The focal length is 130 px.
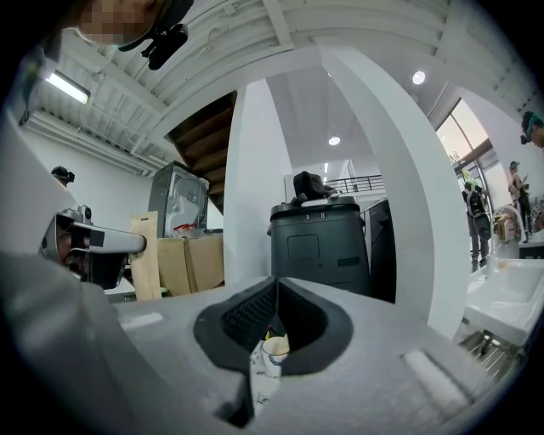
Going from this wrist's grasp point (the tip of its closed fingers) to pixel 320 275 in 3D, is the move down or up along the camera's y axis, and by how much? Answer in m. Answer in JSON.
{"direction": "down", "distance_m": 0.254}

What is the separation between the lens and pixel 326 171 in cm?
652.7

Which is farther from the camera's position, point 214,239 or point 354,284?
point 214,239

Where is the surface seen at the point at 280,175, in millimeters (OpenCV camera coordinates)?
(76, -586, 1924)

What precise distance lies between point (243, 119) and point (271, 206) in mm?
842

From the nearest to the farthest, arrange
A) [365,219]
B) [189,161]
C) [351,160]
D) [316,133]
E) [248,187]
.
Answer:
[248,187]
[365,219]
[189,161]
[316,133]
[351,160]

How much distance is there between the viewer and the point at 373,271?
768 millimetres

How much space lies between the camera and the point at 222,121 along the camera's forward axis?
1.464 metres

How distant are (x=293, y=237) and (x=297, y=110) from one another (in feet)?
17.998

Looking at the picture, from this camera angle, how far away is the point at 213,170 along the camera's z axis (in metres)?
2.108

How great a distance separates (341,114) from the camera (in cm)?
412.6

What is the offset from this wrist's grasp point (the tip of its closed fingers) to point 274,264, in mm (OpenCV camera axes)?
(1, 241, 604)

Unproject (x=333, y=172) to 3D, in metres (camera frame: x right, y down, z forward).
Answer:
(3.139, -2.235, 6.399)

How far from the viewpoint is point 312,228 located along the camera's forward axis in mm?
643

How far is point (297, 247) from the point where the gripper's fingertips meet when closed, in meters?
0.564

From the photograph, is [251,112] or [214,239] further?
[251,112]

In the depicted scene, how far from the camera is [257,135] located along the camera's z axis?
115.6 cm

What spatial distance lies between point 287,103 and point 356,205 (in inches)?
206.80

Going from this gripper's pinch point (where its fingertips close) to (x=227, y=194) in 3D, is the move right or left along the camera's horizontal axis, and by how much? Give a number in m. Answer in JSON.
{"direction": "left", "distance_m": 0.280}

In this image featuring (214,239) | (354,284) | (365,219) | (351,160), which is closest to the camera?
(354,284)

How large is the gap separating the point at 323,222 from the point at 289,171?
2532mm

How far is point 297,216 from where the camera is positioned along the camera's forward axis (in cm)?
68.0

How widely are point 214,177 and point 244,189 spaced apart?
1.630 meters

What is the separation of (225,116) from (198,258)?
1.738m

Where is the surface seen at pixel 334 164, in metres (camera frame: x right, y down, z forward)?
(3.219, -2.675, 6.389)

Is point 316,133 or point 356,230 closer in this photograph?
point 356,230

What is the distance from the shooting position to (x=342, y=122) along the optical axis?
14.745 ft
